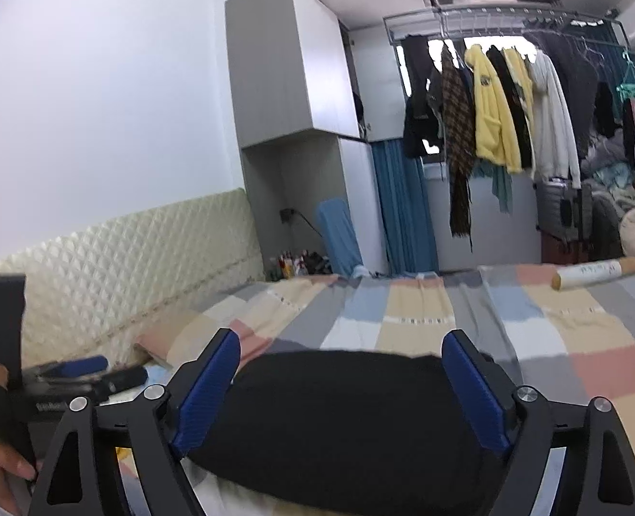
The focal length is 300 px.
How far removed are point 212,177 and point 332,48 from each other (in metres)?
1.126

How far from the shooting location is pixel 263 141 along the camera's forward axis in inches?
56.24

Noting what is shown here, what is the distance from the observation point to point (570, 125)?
94.1cm

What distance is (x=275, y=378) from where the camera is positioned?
44.9 cm

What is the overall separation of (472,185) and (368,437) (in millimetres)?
2310

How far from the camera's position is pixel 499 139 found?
1.157m

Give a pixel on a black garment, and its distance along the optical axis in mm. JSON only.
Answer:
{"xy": [340, 426], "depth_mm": 336}

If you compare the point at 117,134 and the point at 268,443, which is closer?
the point at 268,443

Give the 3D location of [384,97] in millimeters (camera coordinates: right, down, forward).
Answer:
(512, -1263, 2041)

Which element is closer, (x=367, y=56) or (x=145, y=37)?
(x=145, y=37)

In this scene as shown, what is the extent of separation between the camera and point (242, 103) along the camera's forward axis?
55.47 inches

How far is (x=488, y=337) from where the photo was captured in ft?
2.156

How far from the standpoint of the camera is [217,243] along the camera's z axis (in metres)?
1.293

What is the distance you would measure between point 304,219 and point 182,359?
122.8 cm

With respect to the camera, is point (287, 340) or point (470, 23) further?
point (470, 23)

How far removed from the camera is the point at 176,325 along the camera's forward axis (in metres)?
0.927

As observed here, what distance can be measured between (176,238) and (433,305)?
0.995 meters

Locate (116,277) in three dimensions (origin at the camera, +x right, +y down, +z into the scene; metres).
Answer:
(-0.697, 0.072, 0.846)
